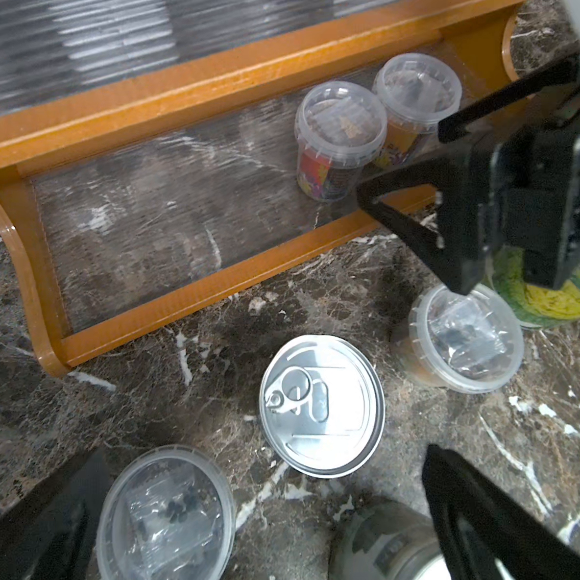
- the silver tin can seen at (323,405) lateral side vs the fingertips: Right.
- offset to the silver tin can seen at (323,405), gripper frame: Right: 1.3 inches, down: 2.6 inches and forward: 3.2 inches.
